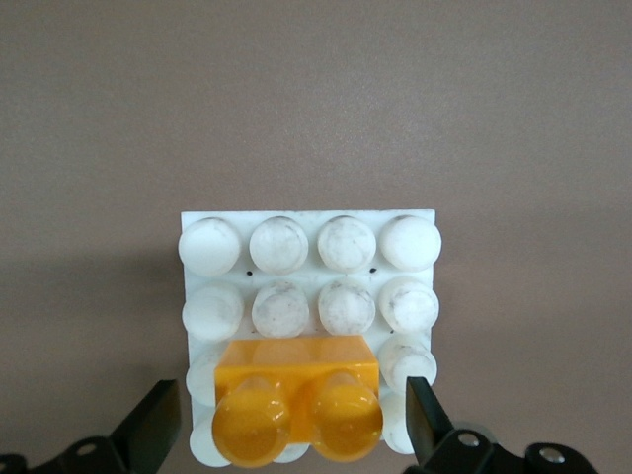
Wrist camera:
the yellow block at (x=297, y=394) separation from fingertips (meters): 0.015
